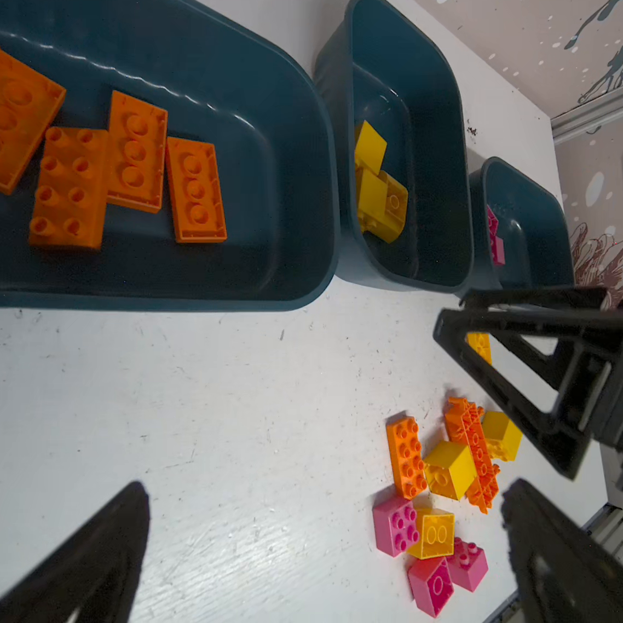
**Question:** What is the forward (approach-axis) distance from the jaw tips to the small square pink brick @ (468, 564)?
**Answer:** 13.6 cm.

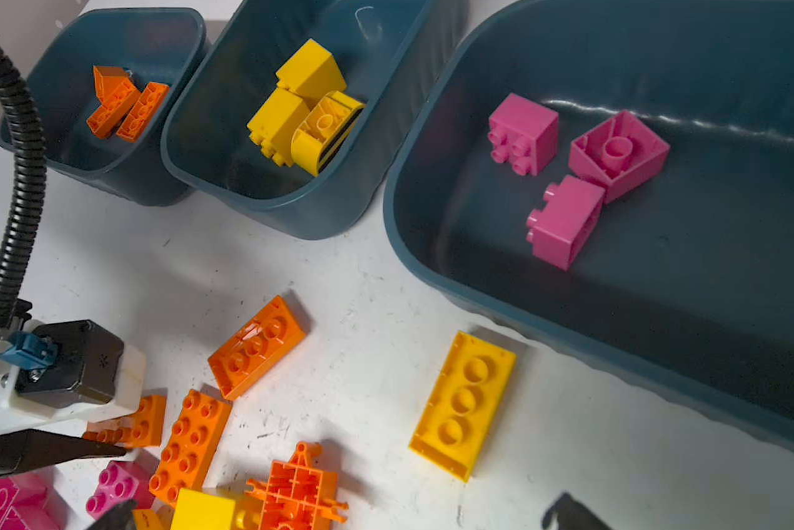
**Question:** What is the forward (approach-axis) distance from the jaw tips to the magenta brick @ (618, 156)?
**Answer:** 15.7 cm.

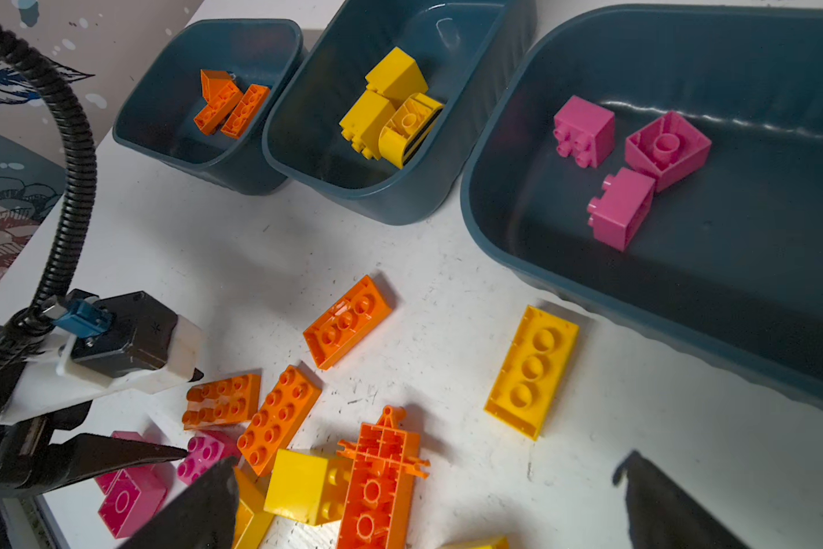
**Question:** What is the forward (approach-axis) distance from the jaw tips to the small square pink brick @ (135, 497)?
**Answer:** 11.9 cm.

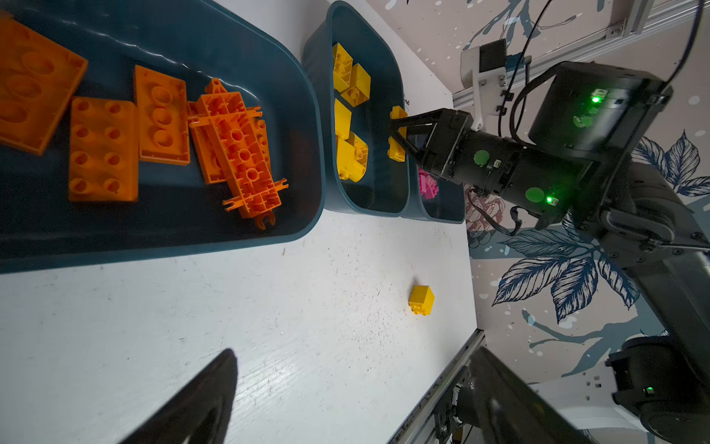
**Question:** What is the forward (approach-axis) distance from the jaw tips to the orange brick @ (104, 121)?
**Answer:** 11.0 cm.

